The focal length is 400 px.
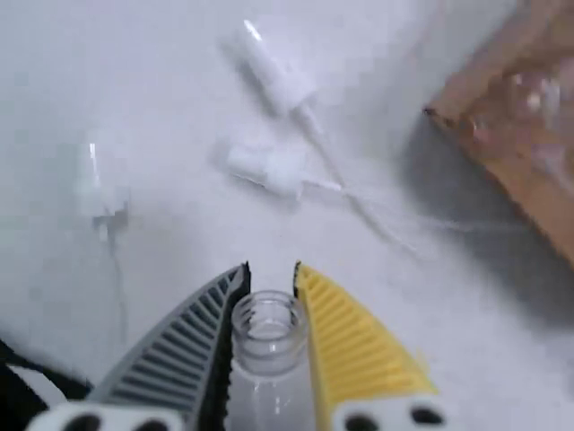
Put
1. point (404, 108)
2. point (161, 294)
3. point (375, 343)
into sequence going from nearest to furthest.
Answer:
point (375, 343), point (404, 108), point (161, 294)

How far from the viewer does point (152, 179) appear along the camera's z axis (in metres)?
0.229

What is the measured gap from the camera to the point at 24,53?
224 millimetres

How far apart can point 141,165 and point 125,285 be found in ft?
0.256

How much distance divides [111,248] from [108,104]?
85 millimetres

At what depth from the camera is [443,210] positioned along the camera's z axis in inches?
8.03

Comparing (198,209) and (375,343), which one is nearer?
(375,343)

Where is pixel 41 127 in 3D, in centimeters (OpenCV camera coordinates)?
(-14.2, -5.2, 23.5)

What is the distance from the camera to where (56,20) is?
21.5 cm

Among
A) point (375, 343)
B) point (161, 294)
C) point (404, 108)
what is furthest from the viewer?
point (161, 294)

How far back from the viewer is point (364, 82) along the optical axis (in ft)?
0.634

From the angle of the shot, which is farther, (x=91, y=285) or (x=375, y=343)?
(x=91, y=285)

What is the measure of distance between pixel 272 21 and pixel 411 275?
0.146m

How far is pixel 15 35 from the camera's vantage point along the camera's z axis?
222 mm

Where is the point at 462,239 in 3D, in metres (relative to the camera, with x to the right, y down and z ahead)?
(0.089, 0.011, 0.206)

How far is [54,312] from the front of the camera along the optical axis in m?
0.271

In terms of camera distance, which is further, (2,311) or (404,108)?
(2,311)

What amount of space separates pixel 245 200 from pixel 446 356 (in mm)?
141

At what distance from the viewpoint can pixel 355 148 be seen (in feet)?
0.666

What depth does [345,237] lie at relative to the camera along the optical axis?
0.217 m

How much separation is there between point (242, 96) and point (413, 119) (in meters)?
0.085

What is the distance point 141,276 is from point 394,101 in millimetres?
176

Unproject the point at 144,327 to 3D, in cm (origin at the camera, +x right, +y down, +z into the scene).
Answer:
(-9.1, 7.0, 25.9)
